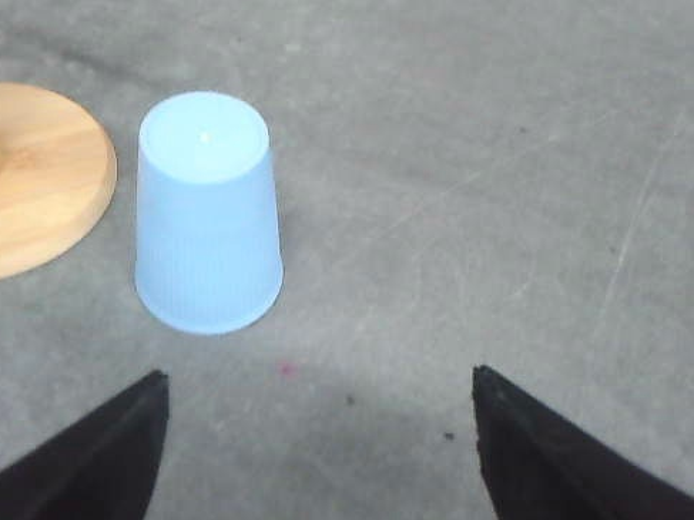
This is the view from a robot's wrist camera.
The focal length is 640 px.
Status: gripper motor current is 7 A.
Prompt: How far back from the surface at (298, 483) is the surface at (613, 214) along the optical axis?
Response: approx. 133 millimetres

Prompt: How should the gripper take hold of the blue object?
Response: Close the fingers gently around its sides so that it isn't squashed or tipped over.

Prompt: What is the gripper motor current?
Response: The gripper motor current is 7 A.

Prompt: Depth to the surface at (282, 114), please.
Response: approx. 453 millimetres

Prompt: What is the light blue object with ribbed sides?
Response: An upside-down cup

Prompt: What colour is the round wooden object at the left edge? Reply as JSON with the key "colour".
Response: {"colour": "light brown"}

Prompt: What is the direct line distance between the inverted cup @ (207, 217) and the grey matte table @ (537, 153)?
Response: approx. 276 millimetres

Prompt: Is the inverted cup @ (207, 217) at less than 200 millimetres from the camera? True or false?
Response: false

